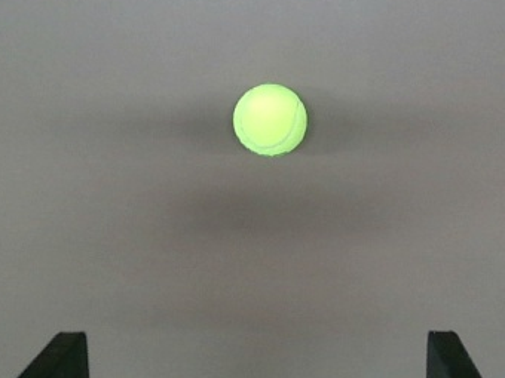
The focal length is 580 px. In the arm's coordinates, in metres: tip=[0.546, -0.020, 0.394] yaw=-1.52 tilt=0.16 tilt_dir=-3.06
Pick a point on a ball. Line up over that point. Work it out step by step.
Ball: pixel (269, 119)
Spot straight below the gripper: (280, 107)
Error right in the picture ≈ -0.009 m
Error up in the picture ≈ -0.009 m
Picture right, in the arm's axes = (cos(yaw), sin(yaw)) = (cos(-1.52), sin(-1.52)) = (0.051, -0.999)
Picture up, in the arm's axes = (-sin(yaw), cos(yaw)) = (0.999, 0.051)
Move = error right × picture right + error up × picture up = -0.009 × (0.051, -0.999) + (-0.009) × (0.999, 0.051) = (-0.009, 0.009) m
New position = tip + move = (0.546, -0.020) + (-0.009, 0.009) = (0.537, -0.011) m
Distance to move = √((-0.009)² + 0.009²) = 0.013 m
Lined up already (within 0.02 m)? 0.013 < 0.02, so yes
